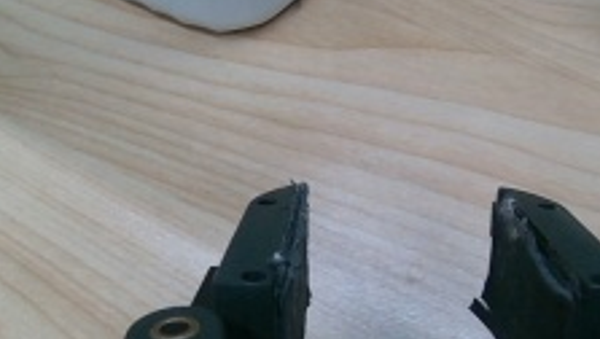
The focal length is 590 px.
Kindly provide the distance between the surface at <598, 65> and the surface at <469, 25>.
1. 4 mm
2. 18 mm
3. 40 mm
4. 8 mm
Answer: 3.
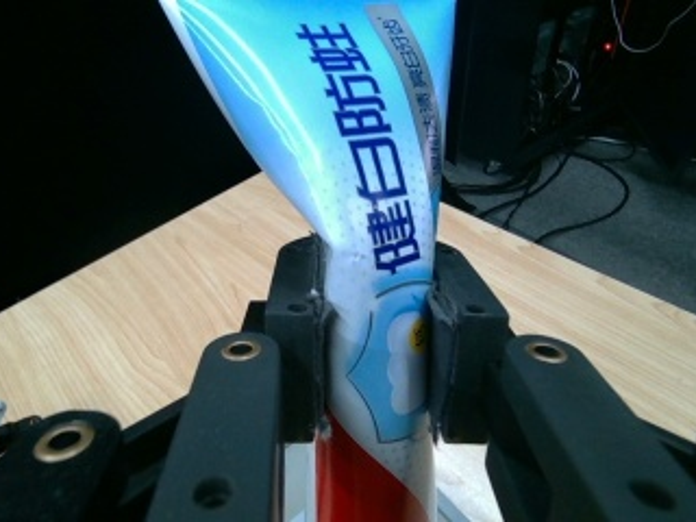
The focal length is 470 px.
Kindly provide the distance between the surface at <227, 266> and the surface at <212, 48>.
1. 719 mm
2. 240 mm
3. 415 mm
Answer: 3.
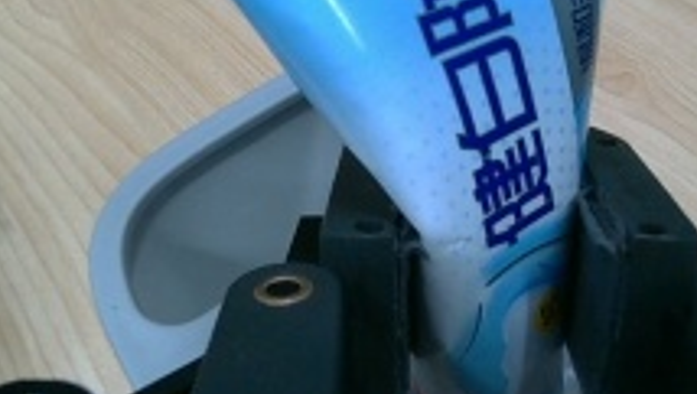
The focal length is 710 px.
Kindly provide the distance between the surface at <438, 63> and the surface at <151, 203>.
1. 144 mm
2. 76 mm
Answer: 2.
